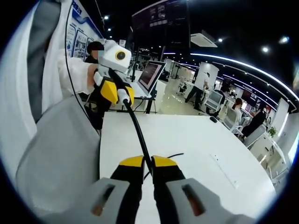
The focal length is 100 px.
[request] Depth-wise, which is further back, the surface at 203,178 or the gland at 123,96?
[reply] surface at 203,178
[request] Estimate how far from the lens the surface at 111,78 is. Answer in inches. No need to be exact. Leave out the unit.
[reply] 7
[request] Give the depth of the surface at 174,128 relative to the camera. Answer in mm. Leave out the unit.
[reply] 644
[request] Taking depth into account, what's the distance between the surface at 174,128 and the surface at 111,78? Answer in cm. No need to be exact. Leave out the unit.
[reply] 55
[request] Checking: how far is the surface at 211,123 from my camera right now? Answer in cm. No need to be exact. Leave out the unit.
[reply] 85
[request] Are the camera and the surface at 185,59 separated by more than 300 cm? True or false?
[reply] true
